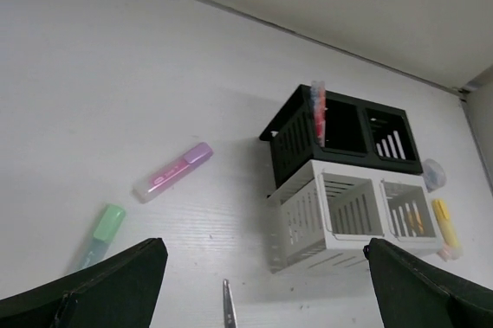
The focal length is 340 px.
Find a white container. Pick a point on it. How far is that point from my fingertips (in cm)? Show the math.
Where the fingertips would meet: pixel (266, 245), depth ≈ 14.9 cm
White container: pixel (335, 207), depth ≈ 48.1 cm
Ahead = object depth - fingertip depth = 48.1 - 14.9 = 33.2 cm
Right of the fingertips ≈ 8.5 cm
Down from the fingertips ≈ -1.8 cm
Total distance = sqrt(ahead^2 + right^2 + down^2) = sqrt(33.2^2 + 8.5^2 + (-1.8)^2) = 34.3 cm
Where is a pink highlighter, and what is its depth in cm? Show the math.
Location: (151, 186)
Opposite edges: (138, 195), (210, 147)
Apparent size = sqrt((210 - 138)^2 + (195 - 147)^2) = 87 px
True size ≈ 11.4 cm
Depth = focal length * true size / apparent size = 340 * 11.4 / 87 = 44.6 cm
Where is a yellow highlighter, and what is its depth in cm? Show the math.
Location: (451, 251)
Opposite edges: (443, 200), (451, 259)
Apparent size = sqrt((451 - 443)^2 + (259 - 200)^2) = 60 px
True size ≈ 11.4 cm
Depth = focal length * true size / apparent size = 340 * 11.4 / 60 = 64.6 cm
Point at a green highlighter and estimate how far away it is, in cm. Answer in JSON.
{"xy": [107, 228], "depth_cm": 36.6}
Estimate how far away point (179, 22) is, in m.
0.538
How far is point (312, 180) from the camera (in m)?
0.388
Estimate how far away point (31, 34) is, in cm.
42.0
